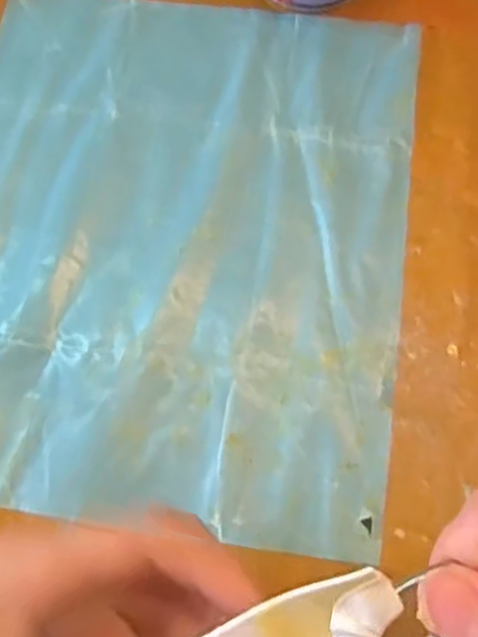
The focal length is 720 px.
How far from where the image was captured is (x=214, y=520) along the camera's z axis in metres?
0.285

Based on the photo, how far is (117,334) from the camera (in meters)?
0.309

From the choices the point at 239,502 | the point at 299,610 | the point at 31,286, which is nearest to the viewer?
the point at 299,610

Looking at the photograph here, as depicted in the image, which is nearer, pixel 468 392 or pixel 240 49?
pixel 468 392

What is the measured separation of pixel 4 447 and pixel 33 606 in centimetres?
10.9

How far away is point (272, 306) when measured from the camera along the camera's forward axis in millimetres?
307

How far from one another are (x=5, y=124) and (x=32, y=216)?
0.171 ft

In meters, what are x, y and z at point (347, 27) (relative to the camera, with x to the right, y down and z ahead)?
(0.053, -0.143, 0.339)

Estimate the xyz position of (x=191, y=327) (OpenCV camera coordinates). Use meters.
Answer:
(-0.020, 0.003, 0.305)

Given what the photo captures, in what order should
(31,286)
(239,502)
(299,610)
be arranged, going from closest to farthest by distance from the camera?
(299,610)
(239,502)
(31,286)

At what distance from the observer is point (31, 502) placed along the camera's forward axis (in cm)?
29.5

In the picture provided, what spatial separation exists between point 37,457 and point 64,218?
10.5 centimetres

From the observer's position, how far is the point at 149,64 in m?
0.343

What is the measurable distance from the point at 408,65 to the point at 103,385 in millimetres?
205

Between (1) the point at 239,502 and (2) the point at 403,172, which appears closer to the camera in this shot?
(1) the point at 239,502

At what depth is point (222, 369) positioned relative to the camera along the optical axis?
0.301 meters

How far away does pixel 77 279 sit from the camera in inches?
12.43

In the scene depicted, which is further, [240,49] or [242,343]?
[240,49]

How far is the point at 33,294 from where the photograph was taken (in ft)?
1.038

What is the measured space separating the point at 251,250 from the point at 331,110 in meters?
0.079

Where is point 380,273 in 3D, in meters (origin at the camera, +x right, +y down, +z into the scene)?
(0.061, -0.019, 0.308)

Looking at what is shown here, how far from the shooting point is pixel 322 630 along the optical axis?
0.185 metres

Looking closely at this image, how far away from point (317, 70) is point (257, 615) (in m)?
0.247
